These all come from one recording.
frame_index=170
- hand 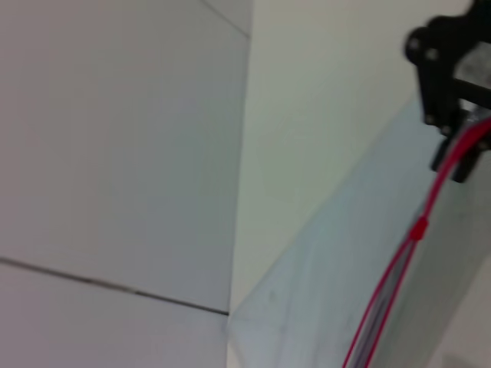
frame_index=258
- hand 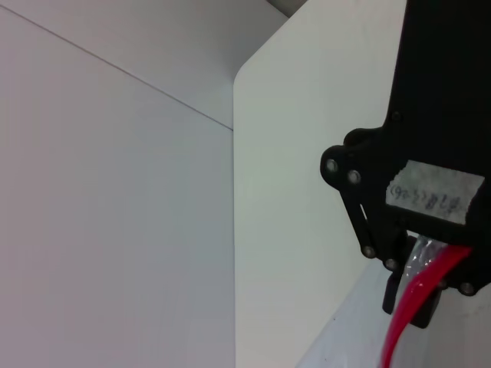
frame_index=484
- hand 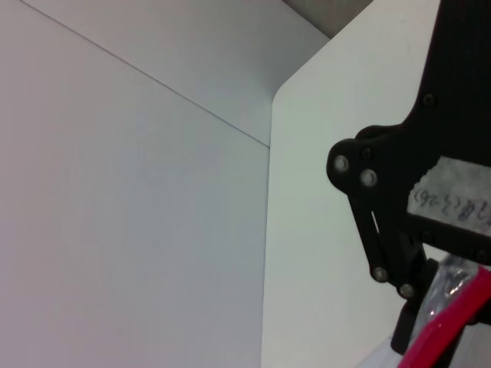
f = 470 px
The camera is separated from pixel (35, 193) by 379 millimetres.
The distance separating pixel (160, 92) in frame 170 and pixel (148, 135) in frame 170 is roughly 51 millimetres.
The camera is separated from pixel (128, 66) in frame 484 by 479 millimetres.
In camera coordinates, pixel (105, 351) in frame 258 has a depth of 389 millimetres.
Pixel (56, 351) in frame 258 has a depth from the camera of 362 millimetres.
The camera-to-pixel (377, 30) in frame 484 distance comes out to 440 millimetres.
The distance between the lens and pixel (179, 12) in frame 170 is 515 millimetres.
